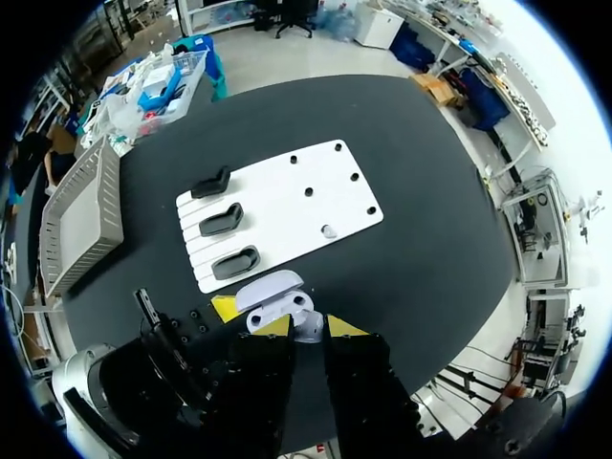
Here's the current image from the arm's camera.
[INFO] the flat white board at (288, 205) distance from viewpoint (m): 0.290
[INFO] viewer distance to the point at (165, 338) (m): 0.111
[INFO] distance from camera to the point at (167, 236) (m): 0.265
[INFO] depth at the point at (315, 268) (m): 0.289
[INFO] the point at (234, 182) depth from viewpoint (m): 0.284
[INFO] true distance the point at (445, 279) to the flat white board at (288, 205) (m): 0.316
